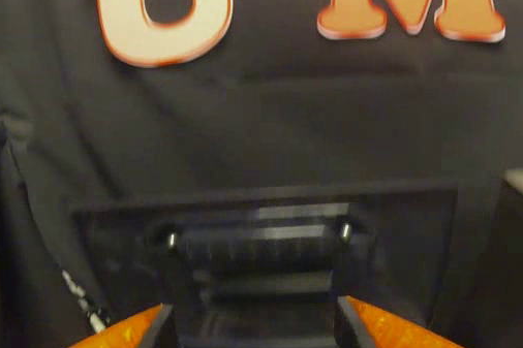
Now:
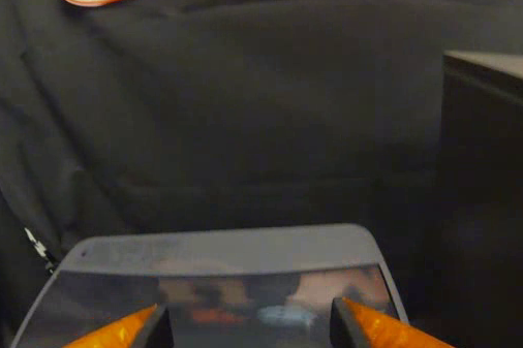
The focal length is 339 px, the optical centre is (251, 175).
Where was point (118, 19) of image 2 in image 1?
[173, 82]
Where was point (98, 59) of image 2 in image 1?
[151, 121]
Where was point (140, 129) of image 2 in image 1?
[192, 192]
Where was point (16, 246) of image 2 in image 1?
[56, 292]
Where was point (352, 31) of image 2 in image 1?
[403, 108]
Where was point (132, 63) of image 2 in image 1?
[187, 129]
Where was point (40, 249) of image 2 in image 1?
[79, 294]
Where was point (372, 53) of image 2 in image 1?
[420, 129]
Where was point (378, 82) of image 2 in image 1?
[423, 156]
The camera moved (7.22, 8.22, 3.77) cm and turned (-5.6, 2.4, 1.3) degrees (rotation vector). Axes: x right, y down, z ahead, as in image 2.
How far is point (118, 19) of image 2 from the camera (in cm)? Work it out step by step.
In image 1: (173, 82)
Lens distortion: too large to triangulate
Estimated depth ≈ 54.2 cm
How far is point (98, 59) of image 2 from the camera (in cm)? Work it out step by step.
In image 1: (151, 121)
Lens distortion: too large to triangulate
Estimated depth ≈ 59.1 cm
